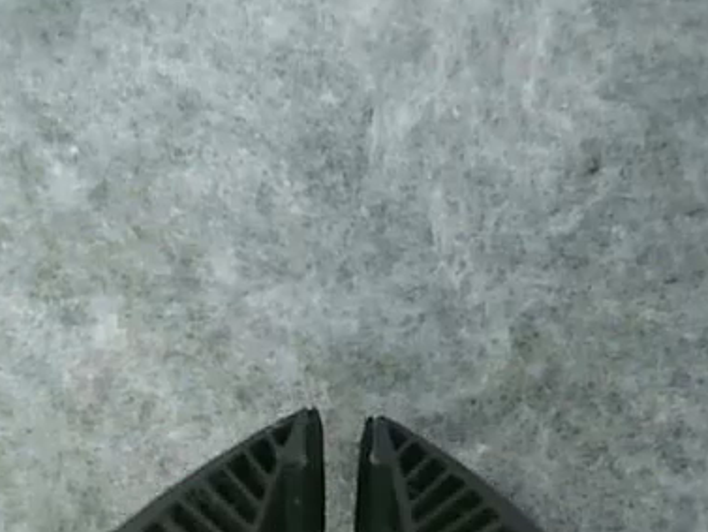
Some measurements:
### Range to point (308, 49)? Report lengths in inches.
Roughly 6.0 inches.

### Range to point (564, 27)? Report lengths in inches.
Roughly 5.9 inches.

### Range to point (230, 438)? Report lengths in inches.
Roughly 5.5 inches.

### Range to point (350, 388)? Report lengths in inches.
Roughly 5.5 inches.

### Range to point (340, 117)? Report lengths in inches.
Roughly 5.9 inches.

